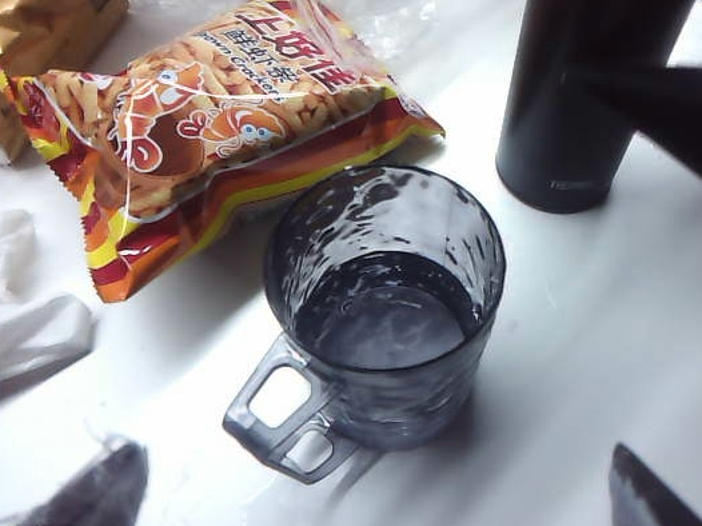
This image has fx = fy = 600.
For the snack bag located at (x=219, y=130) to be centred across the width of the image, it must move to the right.
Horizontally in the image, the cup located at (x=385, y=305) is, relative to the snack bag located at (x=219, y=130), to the right.
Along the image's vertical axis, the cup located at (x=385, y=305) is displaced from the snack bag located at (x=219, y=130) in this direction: down.
